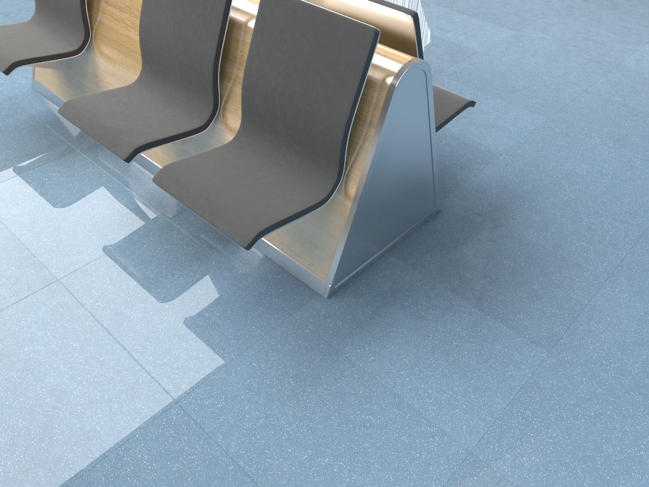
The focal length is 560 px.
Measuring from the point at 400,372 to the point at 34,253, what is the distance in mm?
1466

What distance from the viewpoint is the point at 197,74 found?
218cm

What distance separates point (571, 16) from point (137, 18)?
3.31 meters

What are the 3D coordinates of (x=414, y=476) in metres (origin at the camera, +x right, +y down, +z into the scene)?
(0.25, 0.65, 1.57)

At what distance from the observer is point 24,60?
252 centimetres

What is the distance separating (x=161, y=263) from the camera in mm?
2164

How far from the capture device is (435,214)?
243cm

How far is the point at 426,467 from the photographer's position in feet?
5.22

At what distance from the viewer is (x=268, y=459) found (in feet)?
5.23

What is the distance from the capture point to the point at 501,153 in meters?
2.81

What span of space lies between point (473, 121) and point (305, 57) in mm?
1501

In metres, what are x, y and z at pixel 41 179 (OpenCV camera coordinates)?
(-1.28, -0.29, 2.54)

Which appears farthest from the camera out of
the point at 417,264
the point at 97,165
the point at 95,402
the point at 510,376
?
the point at 97,165

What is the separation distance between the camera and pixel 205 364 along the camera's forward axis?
183 cm

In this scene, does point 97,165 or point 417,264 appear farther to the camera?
point 97,165

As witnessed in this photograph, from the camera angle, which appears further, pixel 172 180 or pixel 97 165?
pixel 97 165

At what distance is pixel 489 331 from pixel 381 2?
1.16m

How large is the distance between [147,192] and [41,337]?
2.72 feet

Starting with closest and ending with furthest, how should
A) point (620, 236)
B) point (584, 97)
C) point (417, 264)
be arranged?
point (417, 264)
point (620, 236)
point (584, 97)

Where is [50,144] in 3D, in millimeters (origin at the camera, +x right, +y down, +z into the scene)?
(-1342, -486, 2752)

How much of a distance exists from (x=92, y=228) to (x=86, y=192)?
0.85 feet

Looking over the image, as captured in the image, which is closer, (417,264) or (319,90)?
(319,90)

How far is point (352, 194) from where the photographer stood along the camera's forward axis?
1887 mm
